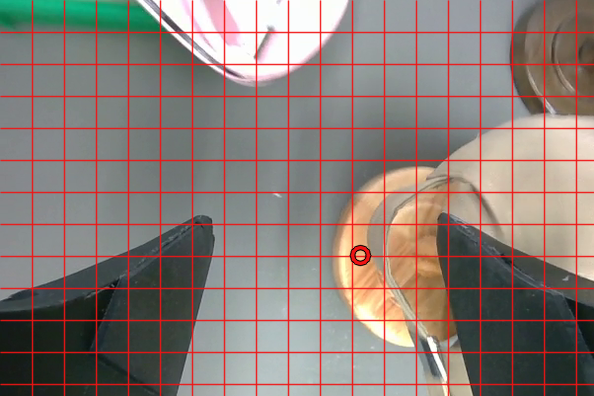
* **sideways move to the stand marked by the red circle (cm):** 3.1 to the right
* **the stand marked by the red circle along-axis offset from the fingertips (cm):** 7.3
